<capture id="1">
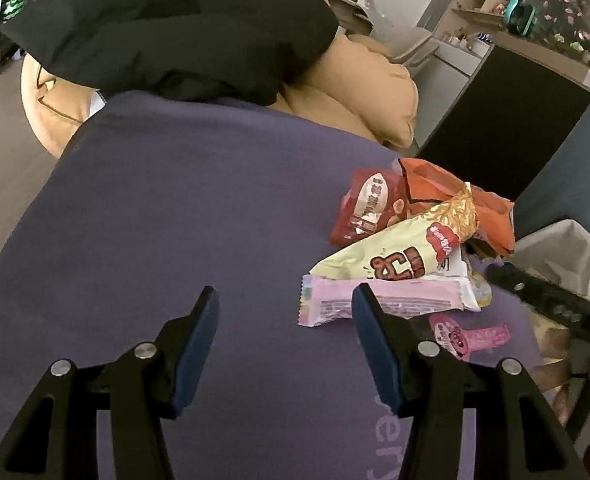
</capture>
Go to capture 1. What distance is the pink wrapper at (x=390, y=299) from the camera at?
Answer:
From the lens, the pink wrapper at (x=390, y=299) is about 18.3cm away.
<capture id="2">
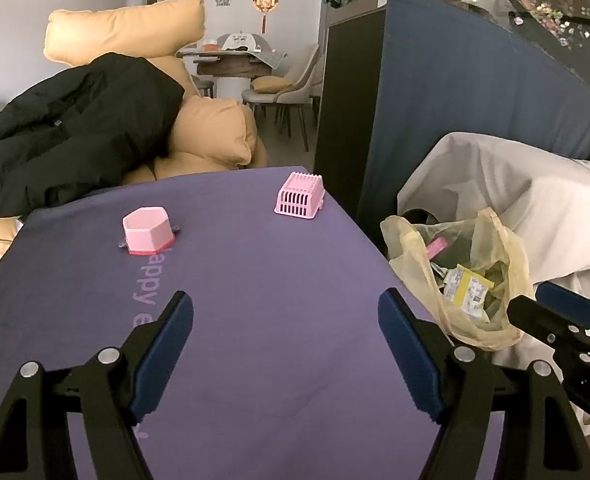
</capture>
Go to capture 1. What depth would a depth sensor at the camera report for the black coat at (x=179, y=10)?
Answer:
From the look of it, the black coat at (x=179, y=10) is 32.9cm from the camera.
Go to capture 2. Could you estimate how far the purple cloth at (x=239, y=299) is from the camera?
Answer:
The range from the camera to the purple cloth at (x=239, y=299) is 28.6cm.
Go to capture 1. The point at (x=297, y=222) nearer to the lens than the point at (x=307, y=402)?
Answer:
No
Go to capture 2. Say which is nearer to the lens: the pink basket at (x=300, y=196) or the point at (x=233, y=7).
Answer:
Between the pink basket at (x=300, y=196) and the point at (x=233, y=7), the one more in the foreground is the pink basket at (x=300, y=196).
